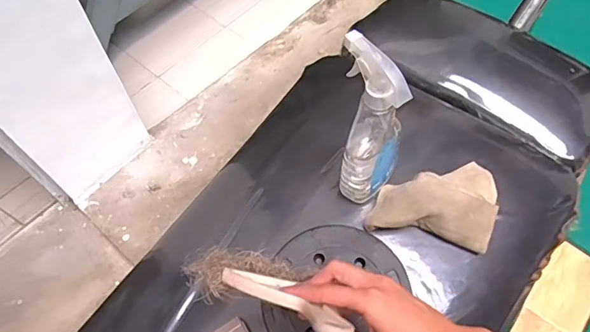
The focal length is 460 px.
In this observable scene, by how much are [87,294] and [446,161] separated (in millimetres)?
1005

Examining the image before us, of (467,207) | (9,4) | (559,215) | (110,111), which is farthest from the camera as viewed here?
(110,111)

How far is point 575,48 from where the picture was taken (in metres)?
1.910

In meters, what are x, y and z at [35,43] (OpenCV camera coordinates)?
(-0.524, -0.247, 0.933)

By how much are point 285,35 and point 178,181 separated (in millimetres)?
654

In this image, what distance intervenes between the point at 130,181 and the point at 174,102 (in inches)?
19.29

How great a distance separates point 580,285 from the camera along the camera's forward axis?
48.47 inches

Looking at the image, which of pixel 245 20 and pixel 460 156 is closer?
pixel 460 156

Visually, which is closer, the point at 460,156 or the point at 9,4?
the point at 460,156

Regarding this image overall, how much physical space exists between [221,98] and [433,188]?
1.012m

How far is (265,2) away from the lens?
209.8 centimetres

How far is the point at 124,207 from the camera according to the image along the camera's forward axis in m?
1.279

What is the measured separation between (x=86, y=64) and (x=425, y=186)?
829 mm

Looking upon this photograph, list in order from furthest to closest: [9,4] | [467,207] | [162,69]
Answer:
[162,69]
[9,4]
[467,207]

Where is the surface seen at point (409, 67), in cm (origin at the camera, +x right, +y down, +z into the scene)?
(19.7, -16.9, 79.1)

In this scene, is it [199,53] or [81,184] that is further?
[199,53]

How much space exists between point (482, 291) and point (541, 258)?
0.363 feet

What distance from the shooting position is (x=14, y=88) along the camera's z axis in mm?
951

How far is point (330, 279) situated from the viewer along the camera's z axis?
381mm

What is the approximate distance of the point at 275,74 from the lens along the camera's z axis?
1.530 m

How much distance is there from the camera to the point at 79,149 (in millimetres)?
1201

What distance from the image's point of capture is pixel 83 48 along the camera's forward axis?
1.011m

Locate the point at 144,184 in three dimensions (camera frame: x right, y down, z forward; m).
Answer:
(-0.430, 0.053, 1.315)
